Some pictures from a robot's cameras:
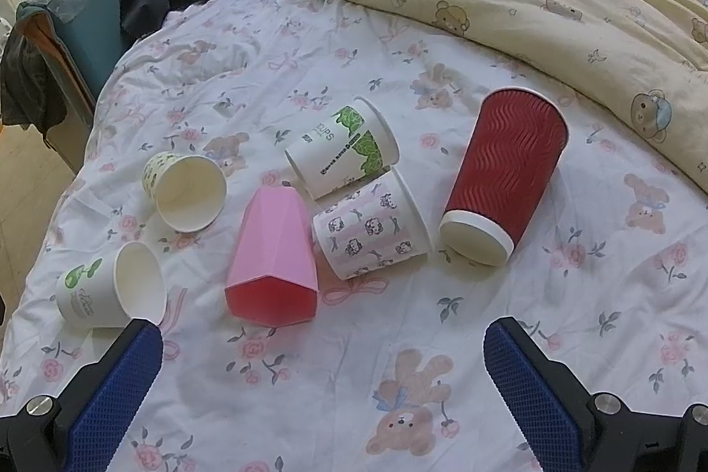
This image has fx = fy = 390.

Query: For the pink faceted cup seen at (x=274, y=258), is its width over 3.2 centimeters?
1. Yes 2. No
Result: 1.
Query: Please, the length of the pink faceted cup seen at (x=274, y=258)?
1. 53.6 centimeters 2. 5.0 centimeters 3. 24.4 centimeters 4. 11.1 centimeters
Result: 4.
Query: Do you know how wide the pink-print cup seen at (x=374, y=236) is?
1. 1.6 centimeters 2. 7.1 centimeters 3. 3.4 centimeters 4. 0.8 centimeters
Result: 2.
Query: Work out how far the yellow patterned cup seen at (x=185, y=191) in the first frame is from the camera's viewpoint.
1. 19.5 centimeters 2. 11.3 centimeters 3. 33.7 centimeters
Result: 3.
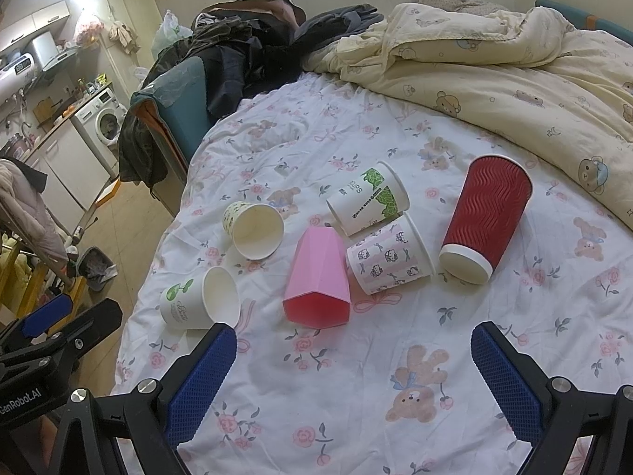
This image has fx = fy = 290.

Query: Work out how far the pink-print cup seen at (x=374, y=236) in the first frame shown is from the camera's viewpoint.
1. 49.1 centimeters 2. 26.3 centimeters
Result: 2.
